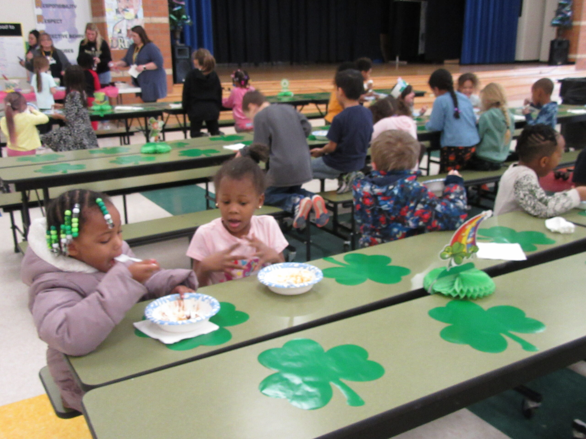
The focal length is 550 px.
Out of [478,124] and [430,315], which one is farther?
[478,124]

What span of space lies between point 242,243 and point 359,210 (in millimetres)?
702

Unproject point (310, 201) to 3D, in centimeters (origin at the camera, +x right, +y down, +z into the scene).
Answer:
(10, -10, 308)

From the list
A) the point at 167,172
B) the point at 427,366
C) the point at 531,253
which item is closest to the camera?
the point at 427,366

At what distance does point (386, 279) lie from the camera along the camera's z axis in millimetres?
1747

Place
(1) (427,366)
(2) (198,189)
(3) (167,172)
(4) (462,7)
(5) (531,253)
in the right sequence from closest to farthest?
(1) (427,366), (5) (531,253), (3) (167,172), (2) (198,189), (4) (462,7)

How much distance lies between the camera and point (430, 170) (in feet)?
19.2

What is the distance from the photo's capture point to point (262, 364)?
125 centimetres

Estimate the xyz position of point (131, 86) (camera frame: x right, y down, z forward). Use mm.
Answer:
(-2428, -1995, 8242)

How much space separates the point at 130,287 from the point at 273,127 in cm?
217

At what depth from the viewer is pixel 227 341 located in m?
1.37

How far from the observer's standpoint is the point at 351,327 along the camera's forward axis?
1.43 metres

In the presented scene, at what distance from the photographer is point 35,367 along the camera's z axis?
2.47 m

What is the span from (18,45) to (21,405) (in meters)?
7.48

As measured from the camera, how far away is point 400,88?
221 inches

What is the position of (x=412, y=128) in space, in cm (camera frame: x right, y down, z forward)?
(88, -67, 403)

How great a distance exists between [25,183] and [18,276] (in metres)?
0.75

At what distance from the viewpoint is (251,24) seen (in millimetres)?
14516

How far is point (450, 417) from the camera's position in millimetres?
2082

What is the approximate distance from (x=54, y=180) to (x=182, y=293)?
1.88 meters

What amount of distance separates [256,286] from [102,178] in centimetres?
190

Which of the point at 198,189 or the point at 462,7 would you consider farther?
the point at 462,7

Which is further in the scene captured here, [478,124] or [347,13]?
[347,13]
